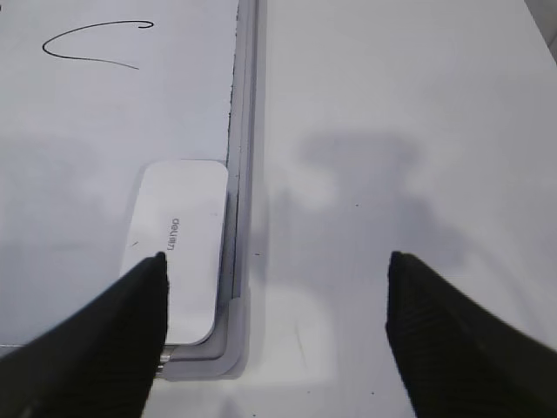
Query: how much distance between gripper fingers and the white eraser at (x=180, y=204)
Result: Roughly 18.6 centimetres
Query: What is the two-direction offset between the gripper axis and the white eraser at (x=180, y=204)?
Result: Left by 6.3 centimetres, down by 5.5 centimetres
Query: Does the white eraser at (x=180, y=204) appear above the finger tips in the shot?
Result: Yes
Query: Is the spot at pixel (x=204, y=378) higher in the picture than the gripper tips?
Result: No
